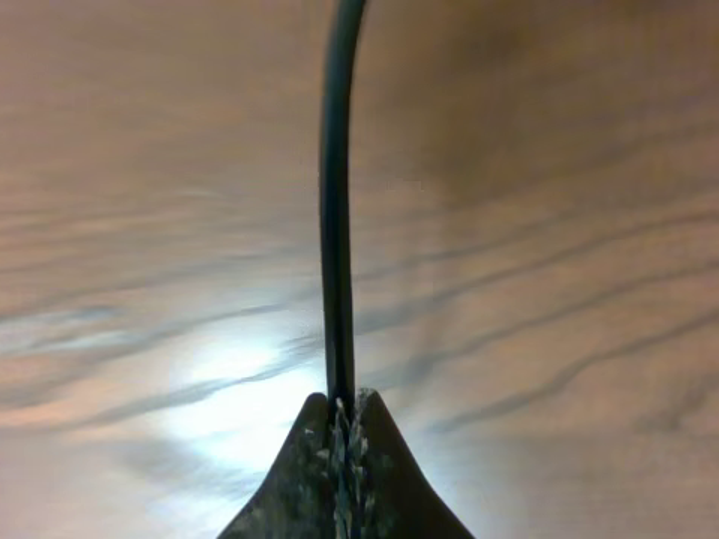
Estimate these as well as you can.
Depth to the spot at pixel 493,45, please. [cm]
About 13.2 centimetres.

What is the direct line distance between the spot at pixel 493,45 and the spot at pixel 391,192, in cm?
About 4.8 centimetres.

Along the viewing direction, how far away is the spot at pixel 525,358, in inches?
About 6.1 inches.

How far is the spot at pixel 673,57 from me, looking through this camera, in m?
About 0.129 metres.

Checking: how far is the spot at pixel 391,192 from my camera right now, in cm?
About 14.6 centimetres.

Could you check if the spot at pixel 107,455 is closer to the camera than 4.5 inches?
No.

